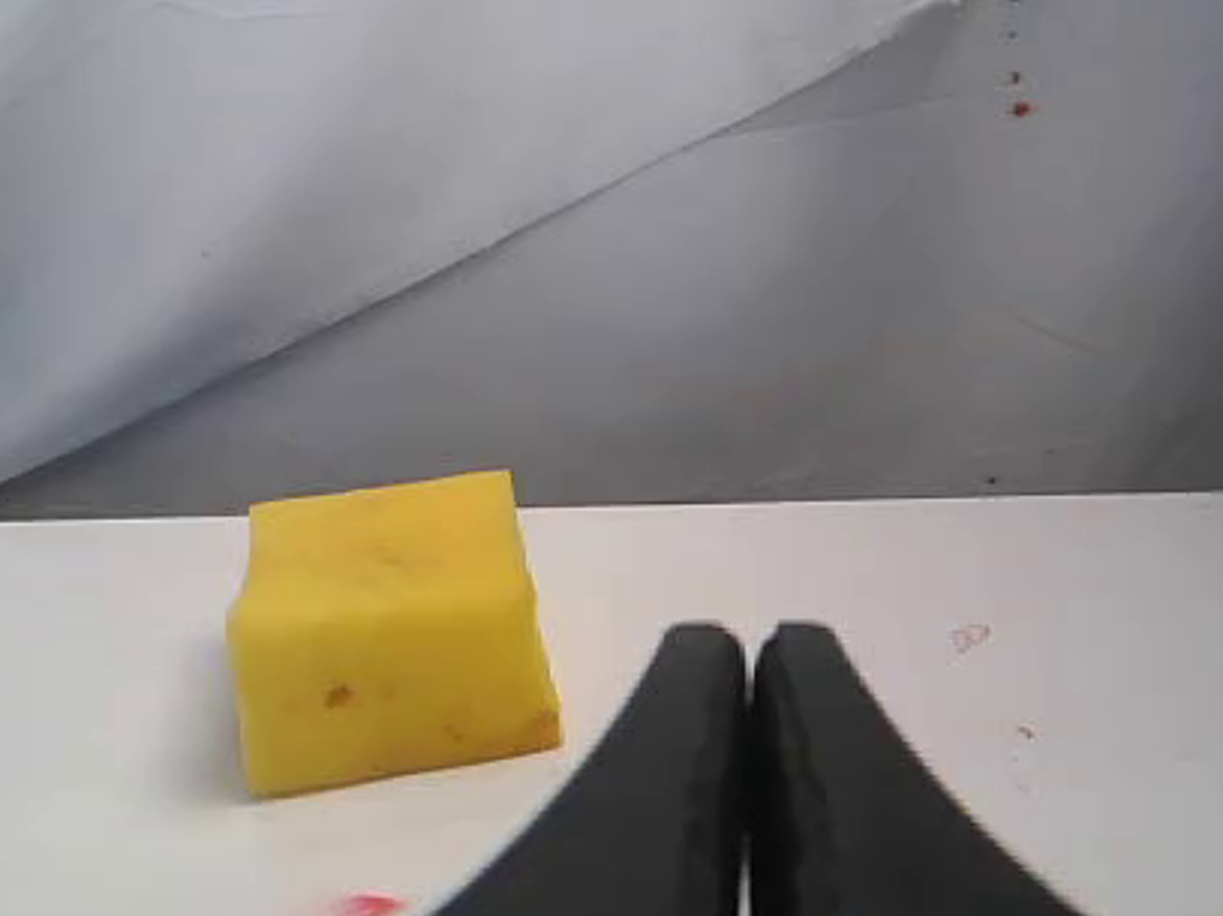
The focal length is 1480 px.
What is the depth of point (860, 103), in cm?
90.5
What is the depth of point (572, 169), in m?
0.937
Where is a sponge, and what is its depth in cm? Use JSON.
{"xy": [386, 647], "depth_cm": 50.3}
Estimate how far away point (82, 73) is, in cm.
93.1
